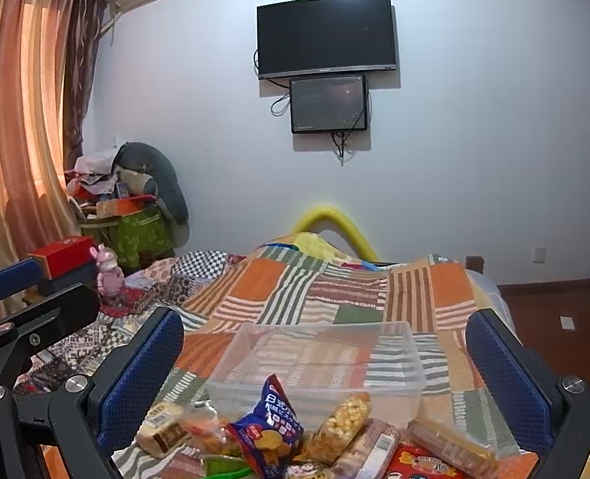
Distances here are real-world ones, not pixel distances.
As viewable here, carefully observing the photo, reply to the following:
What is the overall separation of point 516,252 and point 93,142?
2907 mm

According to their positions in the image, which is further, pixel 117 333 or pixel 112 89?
pixel 112 89

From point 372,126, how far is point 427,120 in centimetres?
29.2

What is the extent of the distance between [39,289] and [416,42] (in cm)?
209.8

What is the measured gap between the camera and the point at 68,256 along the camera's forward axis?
3.616ft

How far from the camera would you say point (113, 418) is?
2.80 inches

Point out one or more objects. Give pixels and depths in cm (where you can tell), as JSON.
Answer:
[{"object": "TV", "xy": [327, 35], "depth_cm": 148.5}, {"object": "popcorn bag", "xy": [337, 419], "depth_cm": 29.7}, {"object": "blue bag", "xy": [267, 430], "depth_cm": 29.2}, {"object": "patchwork quilt", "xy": [327, 289], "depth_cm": 87.2}, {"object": "empty clear plastic box", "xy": [317, 364]}]

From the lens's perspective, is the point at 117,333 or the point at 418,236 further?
the point at 418,236

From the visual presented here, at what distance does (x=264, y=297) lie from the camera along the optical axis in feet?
2.910

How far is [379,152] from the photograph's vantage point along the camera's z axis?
1671 mm

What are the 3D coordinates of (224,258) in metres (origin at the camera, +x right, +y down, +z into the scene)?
(-0.281, 0.077, 1.333)

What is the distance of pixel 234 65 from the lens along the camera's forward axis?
172.2cm

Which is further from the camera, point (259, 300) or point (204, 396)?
point (259, 300)

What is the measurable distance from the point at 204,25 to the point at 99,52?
956mm

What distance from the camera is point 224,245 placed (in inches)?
81.00

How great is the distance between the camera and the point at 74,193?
5.792 feet

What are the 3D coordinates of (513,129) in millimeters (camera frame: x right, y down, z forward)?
(1147, -574, 1441)

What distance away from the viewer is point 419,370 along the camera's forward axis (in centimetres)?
35.6
